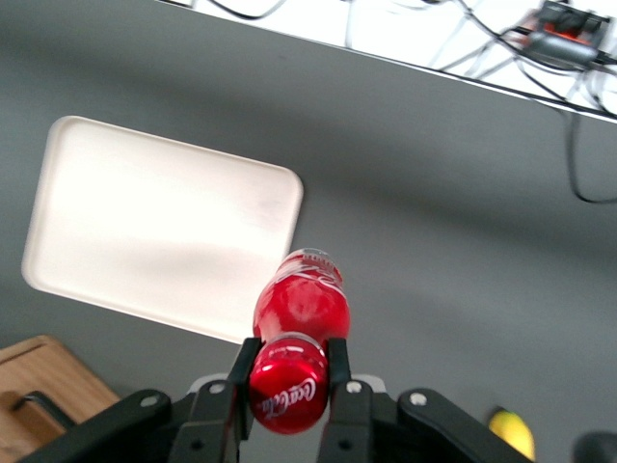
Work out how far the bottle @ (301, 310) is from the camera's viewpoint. 16.3 centimetres.
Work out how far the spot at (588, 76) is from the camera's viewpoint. 52.5 centimetres.
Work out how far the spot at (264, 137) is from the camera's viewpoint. 54.2 centimetres.
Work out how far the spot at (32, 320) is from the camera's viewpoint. 56.2 centimetres.
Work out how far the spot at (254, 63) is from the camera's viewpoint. 53.9 centimetres.
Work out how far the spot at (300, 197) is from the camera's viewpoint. 54.4 centimetres.
